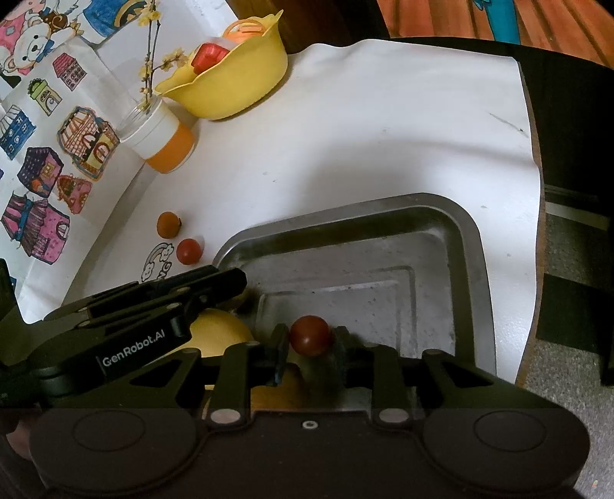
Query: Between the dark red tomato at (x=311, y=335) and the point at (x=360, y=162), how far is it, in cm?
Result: About 16.5 centimetres.
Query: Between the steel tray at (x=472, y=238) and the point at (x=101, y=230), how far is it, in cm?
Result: About 43.9 centimetres.
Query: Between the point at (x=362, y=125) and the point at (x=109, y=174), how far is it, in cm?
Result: About 35.3 centimetres.
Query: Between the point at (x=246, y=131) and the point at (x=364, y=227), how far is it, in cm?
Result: About 24.3 centimetres.
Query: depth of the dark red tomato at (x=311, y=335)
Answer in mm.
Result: The depth is 136 millimetres.
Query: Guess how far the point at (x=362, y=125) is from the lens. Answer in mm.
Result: It's roughly 259 millimetres from the lens.
